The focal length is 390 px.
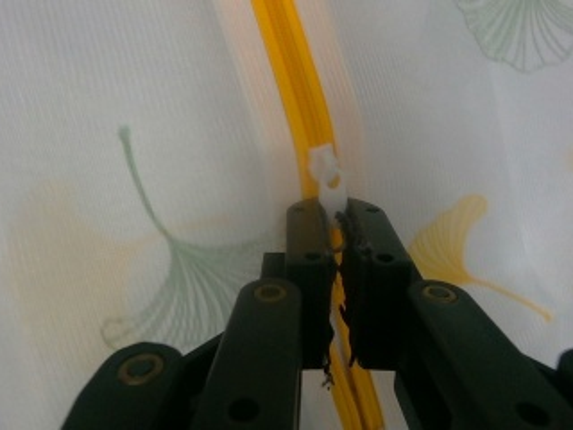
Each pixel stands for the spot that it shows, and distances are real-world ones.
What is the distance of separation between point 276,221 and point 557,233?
112 millimetres

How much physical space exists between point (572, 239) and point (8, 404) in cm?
19.9

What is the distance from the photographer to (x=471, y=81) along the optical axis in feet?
0.455

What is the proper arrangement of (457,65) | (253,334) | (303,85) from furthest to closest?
1. (457,65)
2. (303,85)
3. (253,334)

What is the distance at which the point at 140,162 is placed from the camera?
12.2 centimetres

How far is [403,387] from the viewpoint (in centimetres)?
7.3

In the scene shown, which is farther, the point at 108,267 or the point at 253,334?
the point at 108,267

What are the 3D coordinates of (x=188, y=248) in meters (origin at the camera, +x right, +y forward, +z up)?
(-0.031, 0.124, -0.011)

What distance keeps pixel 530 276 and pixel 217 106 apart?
0.129 meters

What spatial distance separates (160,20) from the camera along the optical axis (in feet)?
0.404

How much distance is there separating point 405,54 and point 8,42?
126 millimetres

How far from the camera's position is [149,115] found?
12.3cm

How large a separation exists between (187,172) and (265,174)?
30 millimetres

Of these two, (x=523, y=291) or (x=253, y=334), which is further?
(x=523, y=291)

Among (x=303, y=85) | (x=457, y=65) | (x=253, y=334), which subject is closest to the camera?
(x=253, y=334)

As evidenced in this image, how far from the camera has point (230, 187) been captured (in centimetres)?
10.8

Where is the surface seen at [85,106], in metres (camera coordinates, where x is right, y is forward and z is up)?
(-0.061, 0.119, 0.033)

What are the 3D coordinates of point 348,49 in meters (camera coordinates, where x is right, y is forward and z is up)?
(0.021, 0.132, 0.056)

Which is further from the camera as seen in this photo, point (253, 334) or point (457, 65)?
point (457, 65)

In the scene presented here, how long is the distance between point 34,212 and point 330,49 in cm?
10.6

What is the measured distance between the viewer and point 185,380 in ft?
0.201

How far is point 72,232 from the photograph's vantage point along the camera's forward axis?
0.388ft

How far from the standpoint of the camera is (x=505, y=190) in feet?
0.466
